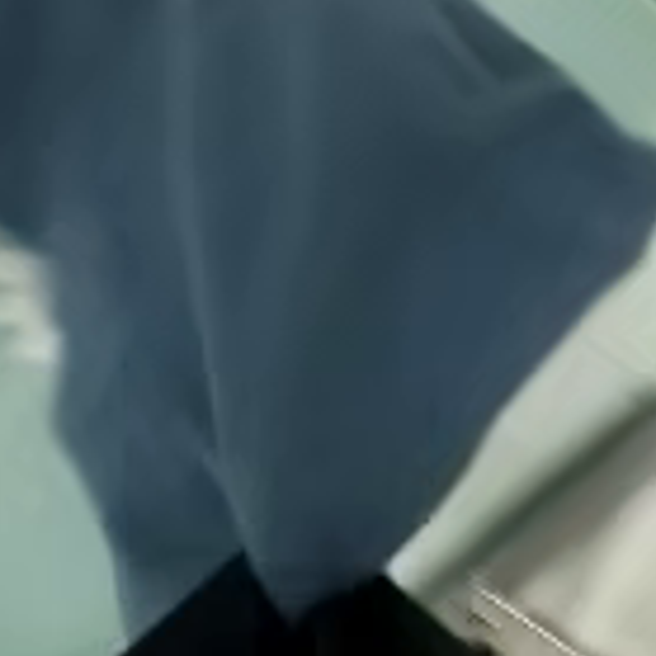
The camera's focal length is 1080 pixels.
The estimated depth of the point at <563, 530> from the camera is 45.1 cm.
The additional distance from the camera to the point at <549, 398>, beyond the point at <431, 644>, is 28.4 cm.
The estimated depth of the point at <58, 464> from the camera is 46.0 cm.
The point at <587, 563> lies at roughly 45.6 cm from the camera.
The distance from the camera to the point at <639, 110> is 39.0 cm.
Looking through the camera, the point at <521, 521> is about 45.0 cm away.
